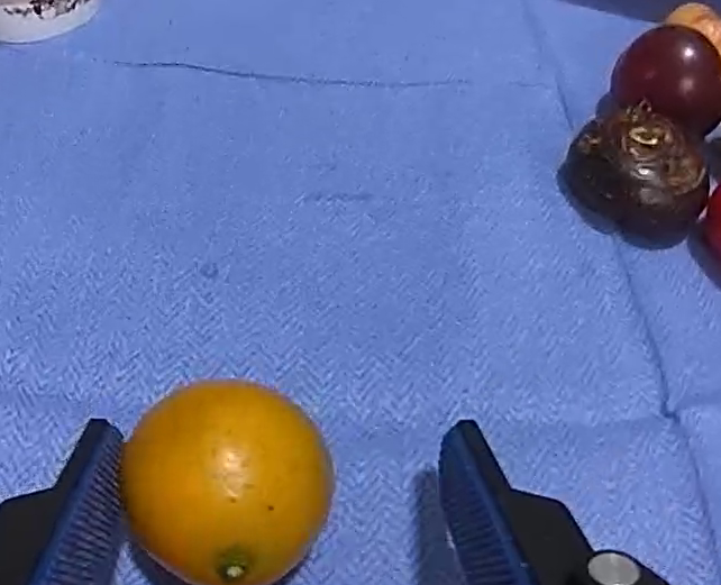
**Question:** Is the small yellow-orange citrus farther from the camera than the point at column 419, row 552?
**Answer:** no

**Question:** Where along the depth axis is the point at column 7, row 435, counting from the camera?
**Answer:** 135 millimetres

